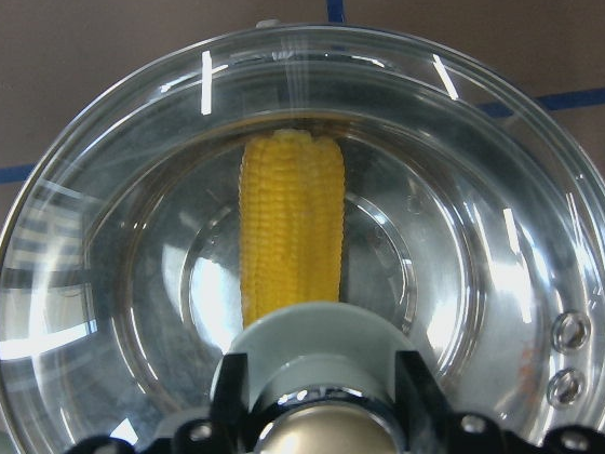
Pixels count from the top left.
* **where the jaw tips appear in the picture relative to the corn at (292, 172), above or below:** below
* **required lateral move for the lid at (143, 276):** left
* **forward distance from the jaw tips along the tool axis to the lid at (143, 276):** 4 in
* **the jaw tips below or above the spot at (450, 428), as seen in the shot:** above
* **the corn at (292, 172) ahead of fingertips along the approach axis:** 3 in
